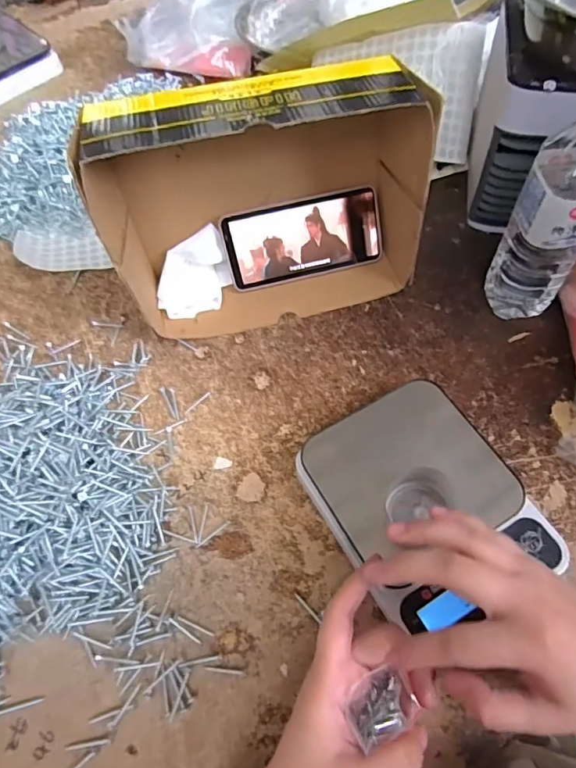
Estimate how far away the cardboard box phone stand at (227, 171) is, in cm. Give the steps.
Endpoints: (71, 171), (441, 110)
Real size ~ 35.0 cm
Size in pixels = sqrt((441 - 71)**2 + (171 - 110)**2) = 375 px
Focal length ~ 480 px
Distance = focal length * real size / size in pixels = 480 * 35.0 / 375 = 44.8 cm
